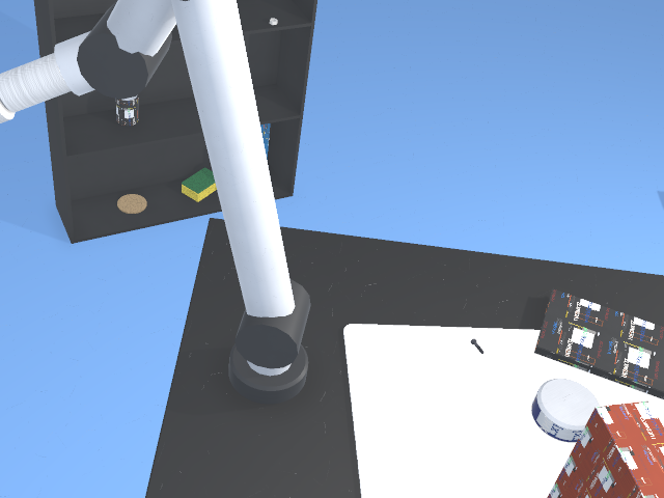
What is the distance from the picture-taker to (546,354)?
1.269 m

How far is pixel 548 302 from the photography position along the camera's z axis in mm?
1355

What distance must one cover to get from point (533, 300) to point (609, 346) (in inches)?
5.28

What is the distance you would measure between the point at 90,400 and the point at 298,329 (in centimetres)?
126.5

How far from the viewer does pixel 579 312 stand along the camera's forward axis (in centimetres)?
132.9

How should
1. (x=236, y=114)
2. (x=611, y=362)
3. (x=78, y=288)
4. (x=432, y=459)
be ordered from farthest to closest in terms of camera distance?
(x=78, y=288) > (x=611, y=362) > (x=432, y=459) > (x=236, y=114)

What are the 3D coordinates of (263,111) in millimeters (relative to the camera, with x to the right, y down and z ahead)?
(-206, -410, 2648)

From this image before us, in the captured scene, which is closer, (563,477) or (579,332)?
(563,477)

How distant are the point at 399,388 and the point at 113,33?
1.927 feet

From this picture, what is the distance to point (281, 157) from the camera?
112.64 inches

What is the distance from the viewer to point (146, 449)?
2110mm

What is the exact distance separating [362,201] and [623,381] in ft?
5.623

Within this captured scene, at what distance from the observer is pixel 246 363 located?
1.153 metres

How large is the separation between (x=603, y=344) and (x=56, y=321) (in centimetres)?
156.0

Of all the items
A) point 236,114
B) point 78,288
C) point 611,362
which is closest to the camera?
point 236,114

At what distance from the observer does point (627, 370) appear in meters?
1.254

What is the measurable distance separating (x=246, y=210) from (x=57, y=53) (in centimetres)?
26.5

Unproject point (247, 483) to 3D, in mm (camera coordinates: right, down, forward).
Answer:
(-101, 281, 1063)

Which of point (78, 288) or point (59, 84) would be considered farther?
point (78, 288)

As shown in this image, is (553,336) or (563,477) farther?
(553,336)

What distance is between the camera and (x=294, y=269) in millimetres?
1343

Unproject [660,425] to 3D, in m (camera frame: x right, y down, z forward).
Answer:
(0.335, 0.181, 0.907)

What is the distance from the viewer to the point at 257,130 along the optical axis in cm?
92.4
